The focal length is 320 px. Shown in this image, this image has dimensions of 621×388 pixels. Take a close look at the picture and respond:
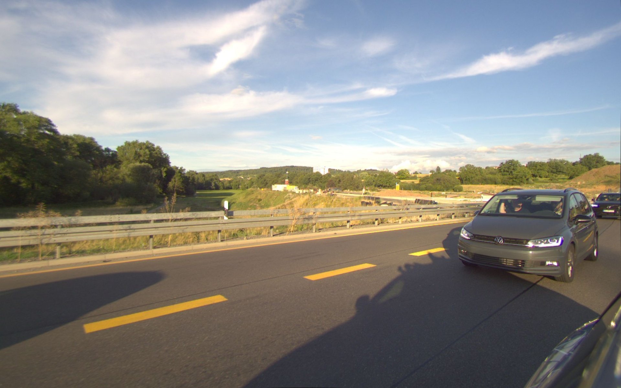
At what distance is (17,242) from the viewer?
671 centimetres

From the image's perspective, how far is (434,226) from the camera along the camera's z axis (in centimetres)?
1483

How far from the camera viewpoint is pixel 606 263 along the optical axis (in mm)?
6881

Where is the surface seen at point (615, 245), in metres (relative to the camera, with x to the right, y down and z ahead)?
(8.98, 1.54, 9.33)

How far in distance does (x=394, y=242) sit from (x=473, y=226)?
12.4ft

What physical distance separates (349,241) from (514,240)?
5035mm

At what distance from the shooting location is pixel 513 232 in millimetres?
5701

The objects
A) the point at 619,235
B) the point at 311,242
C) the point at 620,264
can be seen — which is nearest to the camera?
the point at 620,264

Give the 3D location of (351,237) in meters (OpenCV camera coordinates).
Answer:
(1.52, 1.55, 10.93)

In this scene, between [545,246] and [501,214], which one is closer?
[545,246]

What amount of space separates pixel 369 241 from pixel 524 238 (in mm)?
4922

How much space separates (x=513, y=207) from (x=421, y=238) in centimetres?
356

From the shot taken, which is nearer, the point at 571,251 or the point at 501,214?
the point at 571,251

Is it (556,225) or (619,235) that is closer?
(556,225)

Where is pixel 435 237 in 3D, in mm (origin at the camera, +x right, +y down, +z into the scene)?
(4454, 1554, 11082)

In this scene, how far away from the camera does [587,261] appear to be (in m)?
7.14

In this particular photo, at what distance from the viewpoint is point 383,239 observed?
34.8 feet

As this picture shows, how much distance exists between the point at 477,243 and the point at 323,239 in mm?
5151

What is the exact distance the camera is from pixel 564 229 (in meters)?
5.51

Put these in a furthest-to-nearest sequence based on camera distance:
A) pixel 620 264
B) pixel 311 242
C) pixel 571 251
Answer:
1. pixel 311 242
2. pixel 620 264
3. pixel 571 251

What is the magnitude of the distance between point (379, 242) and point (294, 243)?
261cm

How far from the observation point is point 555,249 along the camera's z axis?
17.2 ft

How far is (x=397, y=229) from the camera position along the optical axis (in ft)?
43.8
